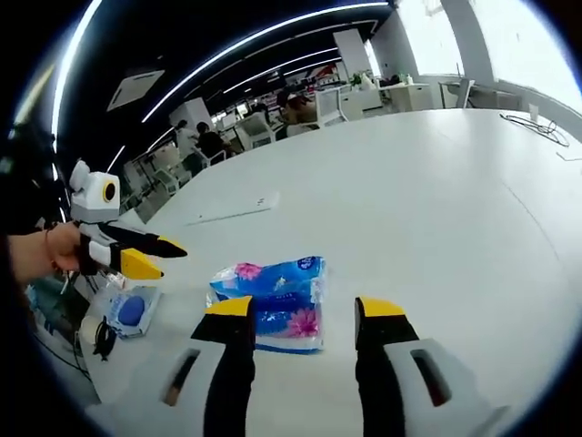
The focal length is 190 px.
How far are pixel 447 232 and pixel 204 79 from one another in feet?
19.720

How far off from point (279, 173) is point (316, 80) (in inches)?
217.25

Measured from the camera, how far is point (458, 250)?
0.159 metres

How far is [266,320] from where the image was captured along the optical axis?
16.8 cm

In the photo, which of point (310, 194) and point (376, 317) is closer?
point (376, 317)

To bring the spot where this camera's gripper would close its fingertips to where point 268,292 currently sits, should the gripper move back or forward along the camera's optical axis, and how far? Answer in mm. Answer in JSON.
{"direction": "forward", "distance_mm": 49}

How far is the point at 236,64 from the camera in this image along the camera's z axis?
13.255 ft

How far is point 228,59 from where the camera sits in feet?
11.626

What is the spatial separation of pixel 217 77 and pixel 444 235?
6142 millimetres

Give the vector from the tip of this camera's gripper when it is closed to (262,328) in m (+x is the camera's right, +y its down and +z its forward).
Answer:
(-0.049, 0.060, 0.037)

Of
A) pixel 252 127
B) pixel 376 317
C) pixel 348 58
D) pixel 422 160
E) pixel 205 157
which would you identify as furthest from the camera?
pixel 348 58

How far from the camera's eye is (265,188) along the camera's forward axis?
463 mm

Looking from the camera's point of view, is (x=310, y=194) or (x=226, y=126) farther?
(x=226, y=126)

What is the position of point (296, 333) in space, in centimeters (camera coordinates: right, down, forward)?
(-0.3, 11.1, 15.2)

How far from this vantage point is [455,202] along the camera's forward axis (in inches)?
8.42

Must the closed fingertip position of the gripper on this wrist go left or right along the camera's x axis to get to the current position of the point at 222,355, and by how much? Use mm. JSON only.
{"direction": "left", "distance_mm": 40}

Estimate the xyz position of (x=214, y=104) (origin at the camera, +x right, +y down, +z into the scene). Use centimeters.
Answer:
(-167.5, -211.4, 303.9)

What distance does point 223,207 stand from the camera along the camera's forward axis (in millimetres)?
471

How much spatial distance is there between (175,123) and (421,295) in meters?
6.248

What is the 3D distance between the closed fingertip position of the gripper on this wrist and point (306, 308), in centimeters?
4.7

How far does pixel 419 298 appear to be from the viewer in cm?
14.4

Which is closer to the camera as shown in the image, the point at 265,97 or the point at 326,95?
the point at 326,95

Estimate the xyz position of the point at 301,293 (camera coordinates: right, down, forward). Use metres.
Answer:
(0.001, 0.070, 0.156)

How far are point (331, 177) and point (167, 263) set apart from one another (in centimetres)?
41.1

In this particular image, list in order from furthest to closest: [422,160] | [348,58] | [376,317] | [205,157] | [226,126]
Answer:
[348,58]
[226,126]
[205,157]
[422,160]
[376,317]

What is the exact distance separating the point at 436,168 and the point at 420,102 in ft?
9.711

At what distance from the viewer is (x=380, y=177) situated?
13.05 inches
